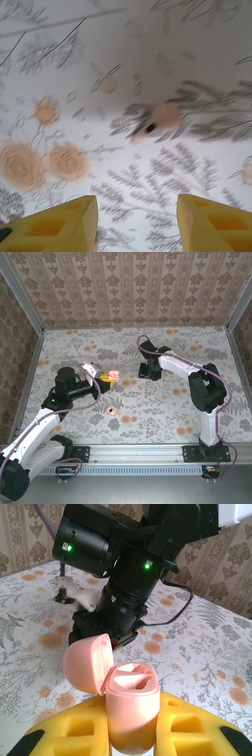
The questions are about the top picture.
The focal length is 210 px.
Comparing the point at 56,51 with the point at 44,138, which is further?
the point at 44,138

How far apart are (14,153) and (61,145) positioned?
0.043m

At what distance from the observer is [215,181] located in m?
0.124

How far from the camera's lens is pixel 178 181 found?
13.1cm

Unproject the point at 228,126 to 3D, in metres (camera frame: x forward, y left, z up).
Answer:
(0.113, -0.058, 0.000)

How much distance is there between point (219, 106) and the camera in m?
0.111

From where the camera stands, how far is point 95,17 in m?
0.114

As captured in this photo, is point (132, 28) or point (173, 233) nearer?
point (132, 28)

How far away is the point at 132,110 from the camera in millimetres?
125

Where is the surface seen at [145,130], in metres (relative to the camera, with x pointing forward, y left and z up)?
(0.125, -0.012, -0.003)

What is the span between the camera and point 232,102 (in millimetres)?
109

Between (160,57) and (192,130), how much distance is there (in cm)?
4.5

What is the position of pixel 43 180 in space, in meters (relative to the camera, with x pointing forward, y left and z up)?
(0.159, 0.063, -0.042)

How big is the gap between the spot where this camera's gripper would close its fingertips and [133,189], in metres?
0.049

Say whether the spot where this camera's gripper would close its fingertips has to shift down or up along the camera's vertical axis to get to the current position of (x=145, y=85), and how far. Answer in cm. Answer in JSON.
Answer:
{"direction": "up", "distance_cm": 5.9}

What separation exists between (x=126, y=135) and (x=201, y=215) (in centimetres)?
7.1

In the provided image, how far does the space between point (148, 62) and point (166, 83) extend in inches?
0.61

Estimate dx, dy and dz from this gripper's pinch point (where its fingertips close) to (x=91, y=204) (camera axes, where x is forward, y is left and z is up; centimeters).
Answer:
(-1.0, 1.9, 0.3)

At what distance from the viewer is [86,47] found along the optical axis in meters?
0.120

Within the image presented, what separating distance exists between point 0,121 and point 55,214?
10.9 cm

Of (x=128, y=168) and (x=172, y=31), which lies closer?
(x=172, y=31)

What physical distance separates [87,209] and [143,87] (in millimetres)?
72

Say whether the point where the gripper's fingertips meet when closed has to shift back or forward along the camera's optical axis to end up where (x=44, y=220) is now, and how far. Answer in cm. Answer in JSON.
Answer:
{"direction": "back", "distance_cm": 2.1}

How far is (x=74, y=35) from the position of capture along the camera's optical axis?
120mm

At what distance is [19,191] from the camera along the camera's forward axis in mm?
170
